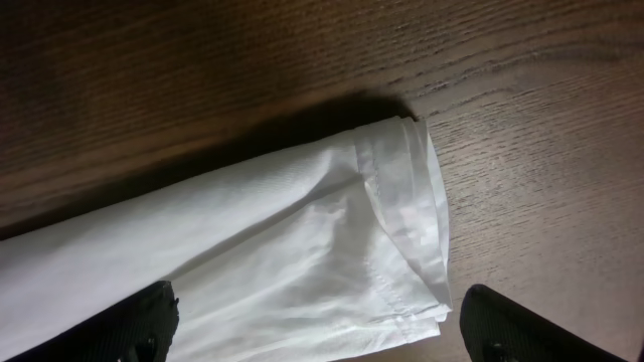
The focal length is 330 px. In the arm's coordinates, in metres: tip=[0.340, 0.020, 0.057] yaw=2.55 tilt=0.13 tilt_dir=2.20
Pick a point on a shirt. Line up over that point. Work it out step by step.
Shirt: at (301, 262)
Spot straight below the gripper: (306, 213)
Error right in the picture ~ -0.002 m
Error up in the picture ~ -0.026 m
Picture right, in the arm's axes = (cos(yaw), sin(yaw)) = (cos(2.55), sin(2.55)) = (-0.830, 0.558)
Picture up, in the arm's axes = (-sin(yaw), cos(yaw)) = (-0.558, -0.830)
Move = error right * picture right + error up * picture up = -0.002 * (-0.830, 0.558) + (-0.026) * (-0.558, -0.830) = (0.016, 0.020) m
Target = tip + move = (0.340, 0.020) + (0.016, 0.020) = (0.356, 0.040) m
Distance to move = sqrt(0.016**2 + 0.020**2) = 0.026 m
Already lined up (within 0.02 m)? 0.026 >= 0.02, so no
